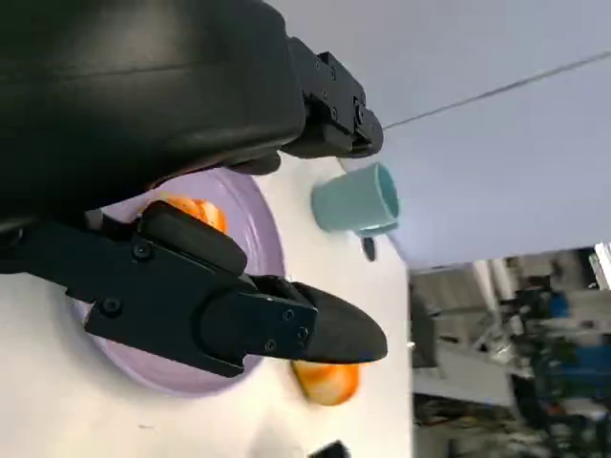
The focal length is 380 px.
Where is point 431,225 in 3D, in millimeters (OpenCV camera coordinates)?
(211, -9, 660)

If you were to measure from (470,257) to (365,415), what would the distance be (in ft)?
1.265

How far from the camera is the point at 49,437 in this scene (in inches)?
7.44

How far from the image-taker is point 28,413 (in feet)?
0.603

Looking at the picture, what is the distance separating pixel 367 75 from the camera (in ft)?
1.496

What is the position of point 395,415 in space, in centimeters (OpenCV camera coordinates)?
(12.4, 27.1, 54.5)

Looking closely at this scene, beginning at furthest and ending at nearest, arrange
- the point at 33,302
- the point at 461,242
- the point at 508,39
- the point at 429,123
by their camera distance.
the point at 461,242 → the point at 429,123 → the point at 508,39 → the point at 33,302

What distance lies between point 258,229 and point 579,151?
0.434 metres

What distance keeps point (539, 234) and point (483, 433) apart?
74.51 inches

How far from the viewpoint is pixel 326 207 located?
473 millimetres

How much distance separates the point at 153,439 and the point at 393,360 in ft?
1.388

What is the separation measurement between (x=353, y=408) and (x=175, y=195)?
33.0 cm

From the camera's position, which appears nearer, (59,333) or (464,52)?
(59,333)

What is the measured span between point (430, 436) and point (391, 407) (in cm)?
190.7

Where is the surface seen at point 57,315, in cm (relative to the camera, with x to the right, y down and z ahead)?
(-14.0, 4.7, 20.5)

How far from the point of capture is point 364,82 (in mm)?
465

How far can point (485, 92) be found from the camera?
0.446m

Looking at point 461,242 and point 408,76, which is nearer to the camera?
point 408,76

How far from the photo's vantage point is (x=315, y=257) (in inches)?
18.21

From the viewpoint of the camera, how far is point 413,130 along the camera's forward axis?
51.1 centimetres

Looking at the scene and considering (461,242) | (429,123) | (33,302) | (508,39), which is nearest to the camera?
(33,302)

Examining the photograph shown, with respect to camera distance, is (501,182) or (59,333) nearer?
(59,333)

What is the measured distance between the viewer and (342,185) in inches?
18.28
